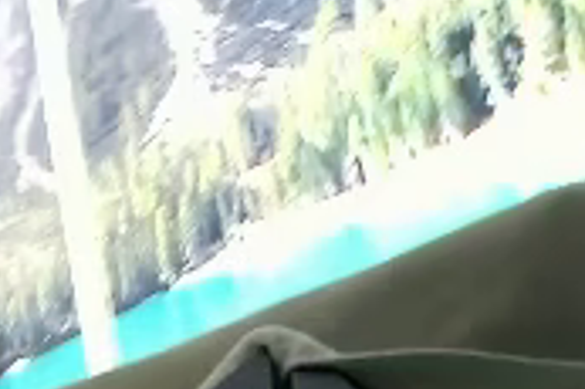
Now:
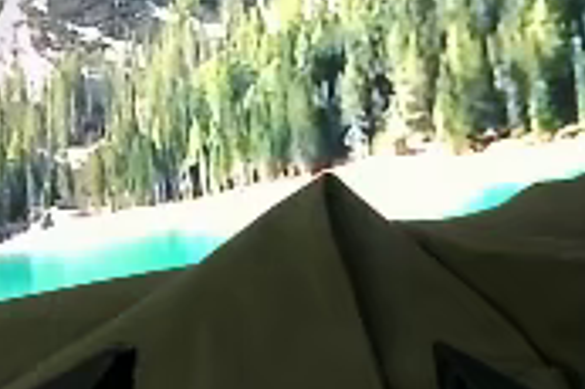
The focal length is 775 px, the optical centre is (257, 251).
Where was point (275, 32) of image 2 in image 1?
[407, 24]
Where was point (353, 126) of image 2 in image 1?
[493, 86]
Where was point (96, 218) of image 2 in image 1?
[281, 223]
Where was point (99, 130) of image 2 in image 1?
[271, 149]
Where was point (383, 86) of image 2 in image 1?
[514, 42]
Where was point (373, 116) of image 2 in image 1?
[510, 72]
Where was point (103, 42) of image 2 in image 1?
[261, 75]
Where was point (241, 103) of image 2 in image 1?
[388, 93]
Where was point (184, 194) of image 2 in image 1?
[352, 184]
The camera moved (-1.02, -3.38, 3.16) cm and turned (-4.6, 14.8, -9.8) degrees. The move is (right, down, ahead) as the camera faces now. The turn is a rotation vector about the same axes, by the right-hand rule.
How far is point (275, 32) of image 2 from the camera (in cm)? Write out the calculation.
Same point in image 1: (407, 24)
Lens distortion: small
With the camera's turn undone = (407, 24) rotated by (4.6, -14.8, 9.8) degrees = (249, -27)
Parallax in y = -27 - 32 = -59 px
Pixels from centre = -27 - 251 = -278 px
Depth = (focal length · move down - pixels from centre · move ahead) / parallax = (775 · (-3.38) - (-278) · 3.16) / (-59) = (-2619.5 - (-878.48)) / (-59) = -1741.02 / (-59) = 29.5 cm
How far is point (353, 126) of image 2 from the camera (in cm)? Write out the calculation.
Same point in image 1: (493, 86)
Lens distortion: small
With the camera's turn undone = (493, 86) rotated by (4.6, -14.8, 9.8) degrees = (318, 54)
Parallax in y = 54 - 126 = -72 px
Pixels from centre = 54 - 251 = -197 px
Depth = (focal length · move down - pixels from centre · move ahead) / parallax = (775 · (-3.38) - (-197) · 3.16) / (-72) = (-2619.5 - (-622.52)) / (-72) = -1996.98 / (-72) = 27.7 cm
